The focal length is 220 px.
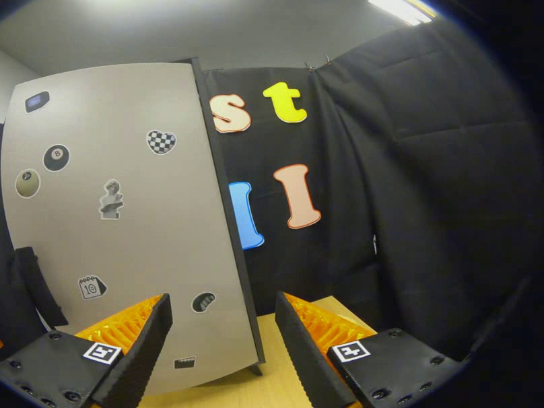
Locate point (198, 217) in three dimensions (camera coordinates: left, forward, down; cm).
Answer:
(11.2, 31.9, 2.4)

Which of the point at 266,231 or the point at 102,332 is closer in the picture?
the point at 102,332

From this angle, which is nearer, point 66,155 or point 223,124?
point 66,155

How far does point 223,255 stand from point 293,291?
2.413 feet

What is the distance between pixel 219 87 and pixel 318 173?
2.220 feet

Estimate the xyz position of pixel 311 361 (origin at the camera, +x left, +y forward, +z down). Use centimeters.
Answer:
(-2.4, 7.2, 7.9)

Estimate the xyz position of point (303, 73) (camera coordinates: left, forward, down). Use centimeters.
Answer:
(-24.0, 106.0, -86.0)

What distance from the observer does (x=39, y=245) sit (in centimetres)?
15.1

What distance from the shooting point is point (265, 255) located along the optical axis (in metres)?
0.917

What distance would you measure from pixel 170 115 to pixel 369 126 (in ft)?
2.950

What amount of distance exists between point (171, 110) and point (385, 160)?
0.878m

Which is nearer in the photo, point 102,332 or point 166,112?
point 102,332

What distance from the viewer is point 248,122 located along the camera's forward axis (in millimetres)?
929

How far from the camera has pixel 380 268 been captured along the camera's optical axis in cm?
94.1

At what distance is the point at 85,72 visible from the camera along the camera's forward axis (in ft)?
0.600

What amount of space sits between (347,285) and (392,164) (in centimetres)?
69.3

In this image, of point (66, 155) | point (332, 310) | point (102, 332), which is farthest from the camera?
point (332, 310)

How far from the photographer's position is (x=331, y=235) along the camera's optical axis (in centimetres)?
101.4

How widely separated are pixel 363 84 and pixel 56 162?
3.825ft

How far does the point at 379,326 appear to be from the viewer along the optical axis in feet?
2.924

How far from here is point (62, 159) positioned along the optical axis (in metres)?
0.180

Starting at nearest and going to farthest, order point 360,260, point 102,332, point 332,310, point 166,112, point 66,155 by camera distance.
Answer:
point 102,332 → point 66,155 → point 166,112 → point 332,310 → point 360,260

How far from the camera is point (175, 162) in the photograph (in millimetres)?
297
